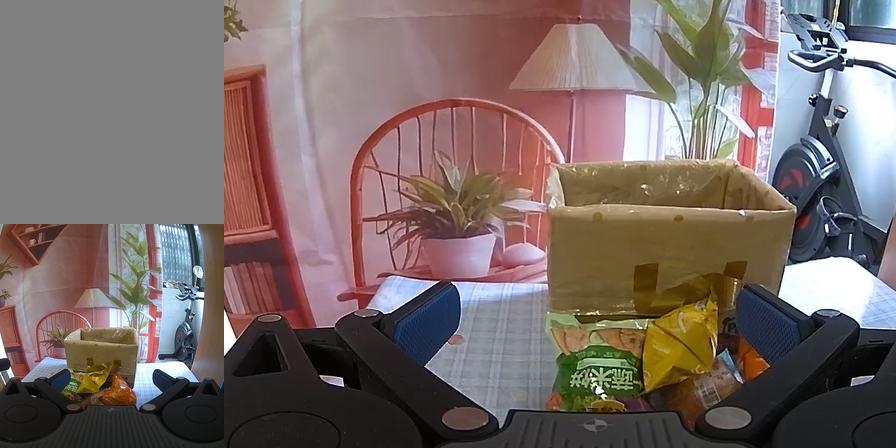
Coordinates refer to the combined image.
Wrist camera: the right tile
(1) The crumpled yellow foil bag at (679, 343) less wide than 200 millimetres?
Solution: Yes.
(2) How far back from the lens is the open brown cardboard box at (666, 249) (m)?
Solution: 0.496 metres.
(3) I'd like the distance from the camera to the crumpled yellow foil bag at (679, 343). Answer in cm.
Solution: 42.2 centimetres.
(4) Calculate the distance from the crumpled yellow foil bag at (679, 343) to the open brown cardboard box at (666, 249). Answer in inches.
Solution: 4.4 inches.
